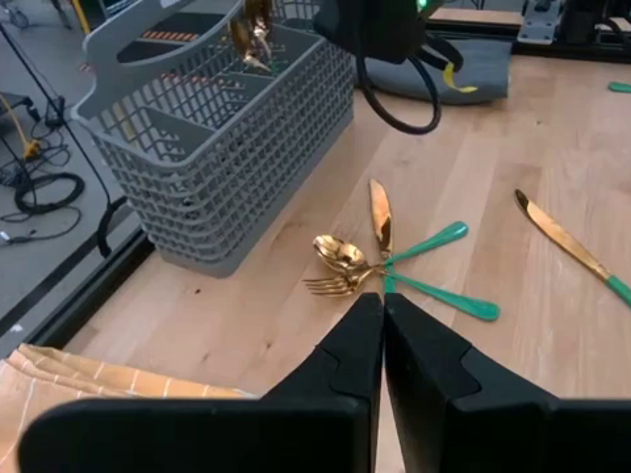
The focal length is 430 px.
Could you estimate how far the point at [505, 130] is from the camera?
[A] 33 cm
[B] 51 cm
B
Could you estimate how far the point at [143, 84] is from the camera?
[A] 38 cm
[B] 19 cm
A
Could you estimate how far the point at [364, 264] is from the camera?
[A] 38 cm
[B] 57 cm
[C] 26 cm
A
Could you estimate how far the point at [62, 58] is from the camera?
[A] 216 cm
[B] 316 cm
B
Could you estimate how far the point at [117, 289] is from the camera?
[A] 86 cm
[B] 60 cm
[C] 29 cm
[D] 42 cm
D
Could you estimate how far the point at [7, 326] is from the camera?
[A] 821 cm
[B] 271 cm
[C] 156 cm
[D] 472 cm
C
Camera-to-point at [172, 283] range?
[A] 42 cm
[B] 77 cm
A
